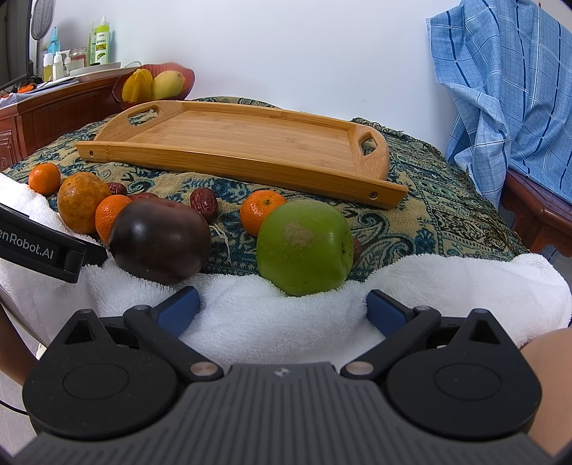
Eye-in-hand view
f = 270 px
[request] Is distance camera to point 333,305 smaller than 9.1 cm? Return a boolean.
[reply] false
[request] Guess how far point 188,213 is from the lens.
[reply] It's about 15.5 cm away.
[request] what depth is point 167,67 at
[reply] Looks like 59.1 cm.
[request] What's the camera depth reading for point 142,297?
[reply] 12.6 cm, roughly.
[request] Check: point 233,67 nearer than 42 cm to camera? Return a boolean.
[reply] false
[request] How far off is point 331,77 from whoever took this picture?
[reply] 67.2 cm or so.
[request] How much distance separates the camera from point 424,278?
[reply] 14.5 cm from the camera.
